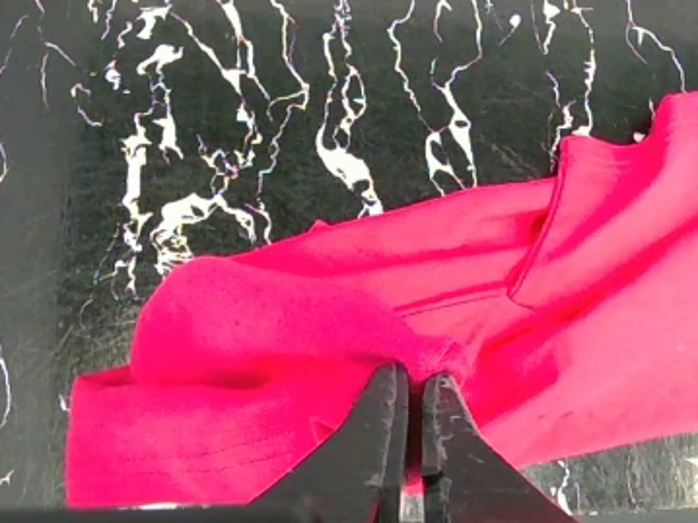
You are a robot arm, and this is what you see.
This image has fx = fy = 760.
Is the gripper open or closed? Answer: The gripper is closed, or nearly so, with its fingertips close together.
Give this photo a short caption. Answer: Gripper pinching bright pink fabric
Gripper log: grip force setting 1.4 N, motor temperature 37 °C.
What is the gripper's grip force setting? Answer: The grip force setting is 1.4 N.
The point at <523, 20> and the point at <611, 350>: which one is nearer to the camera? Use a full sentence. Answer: Of the point at <523, 20> and the point at <611, 350>, the camera is closer to the point at <611, 350>.
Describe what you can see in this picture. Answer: A dark two-fingered gripper is at a crumpled, bright pink piece of cloth, which looks like a garment, lying on a black surface with white marble-like veins.
